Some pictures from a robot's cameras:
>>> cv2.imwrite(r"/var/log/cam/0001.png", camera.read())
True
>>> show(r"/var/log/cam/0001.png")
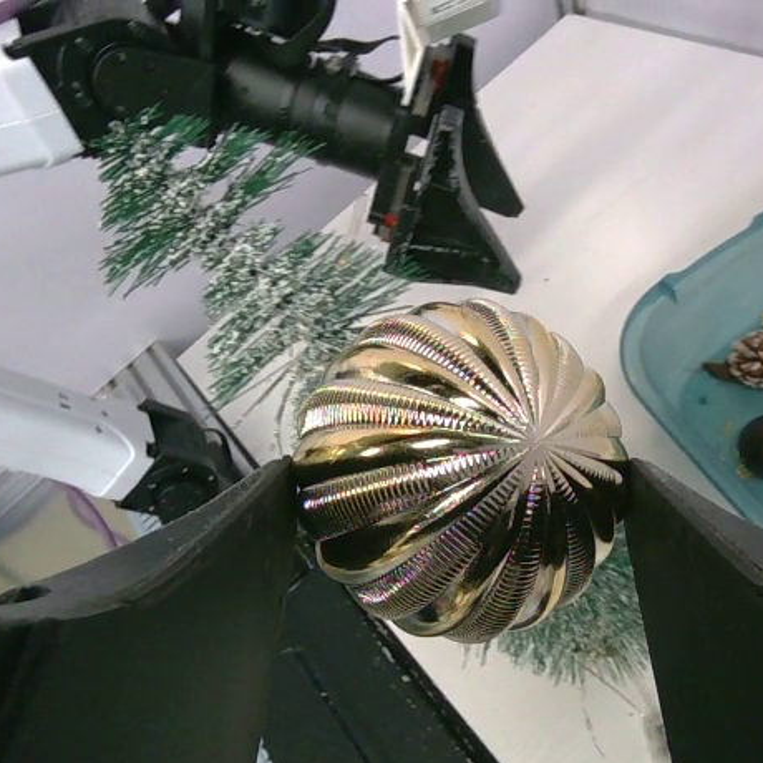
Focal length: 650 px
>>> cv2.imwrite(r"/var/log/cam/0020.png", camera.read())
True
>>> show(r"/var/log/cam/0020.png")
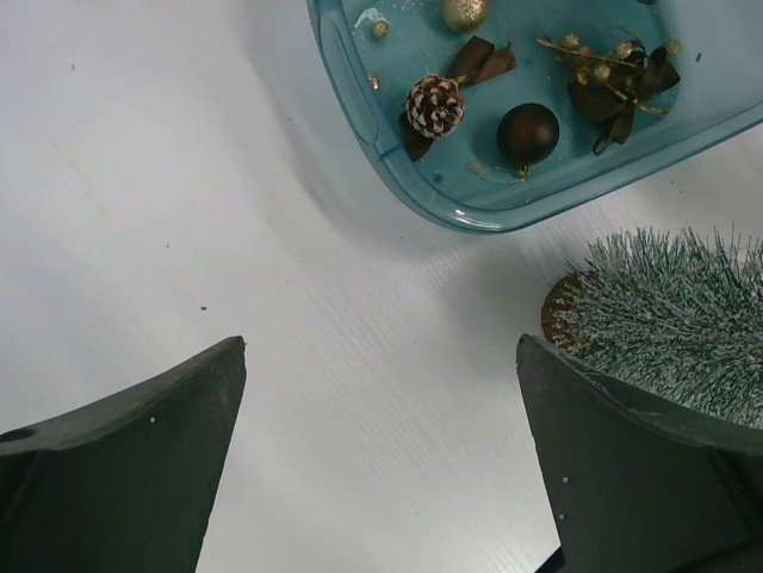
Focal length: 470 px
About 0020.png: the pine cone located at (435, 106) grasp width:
44 mm
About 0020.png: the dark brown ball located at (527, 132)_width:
47 mm
